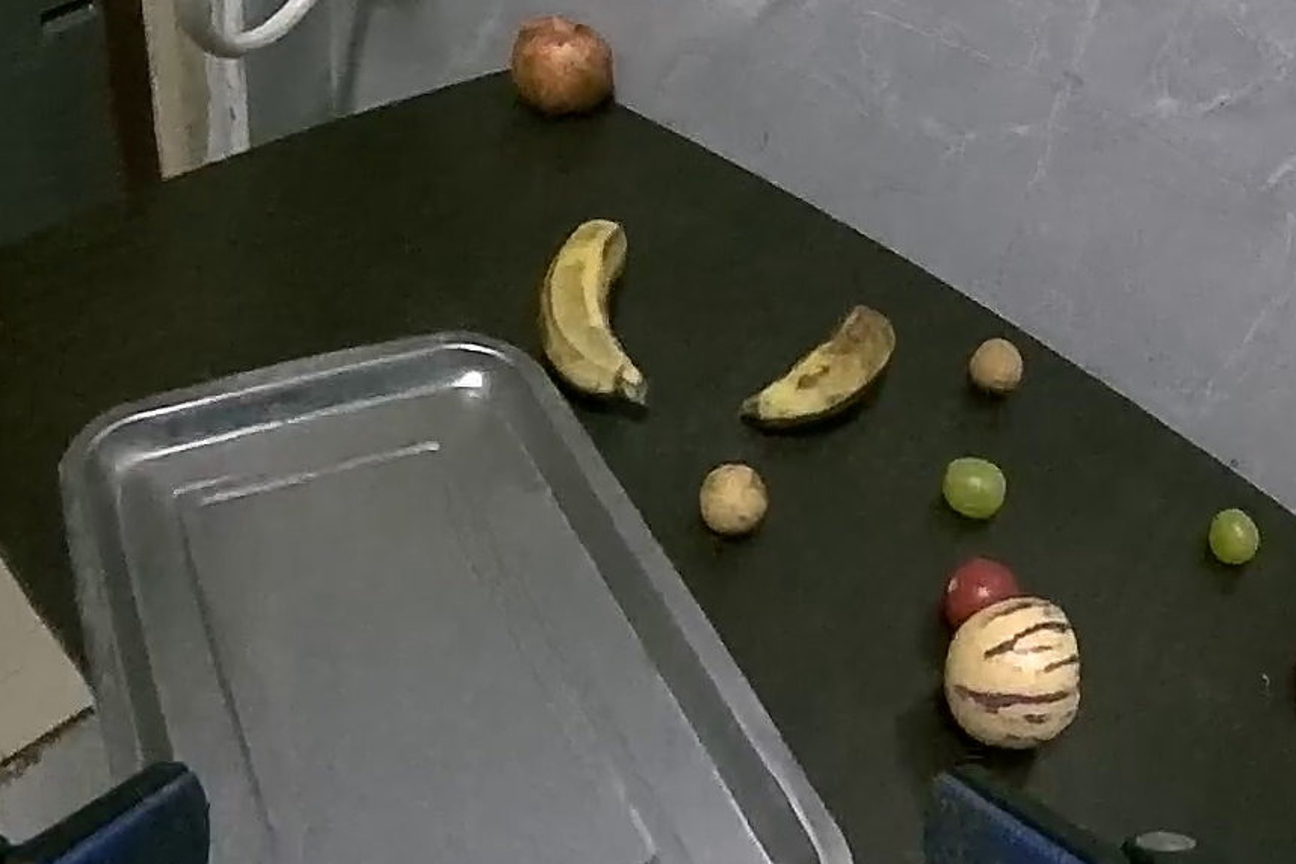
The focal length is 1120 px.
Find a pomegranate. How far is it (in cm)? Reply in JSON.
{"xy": [561, 65], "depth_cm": 66.0}
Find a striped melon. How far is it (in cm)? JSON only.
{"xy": [1009, 671], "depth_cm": 35.5}
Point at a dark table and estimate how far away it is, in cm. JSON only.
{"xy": [251, 256], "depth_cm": 55.2}
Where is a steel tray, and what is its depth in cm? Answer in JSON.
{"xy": [404, 633], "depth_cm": 39.7}
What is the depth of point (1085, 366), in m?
0.565
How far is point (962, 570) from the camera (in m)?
0.411
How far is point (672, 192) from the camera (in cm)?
63.9
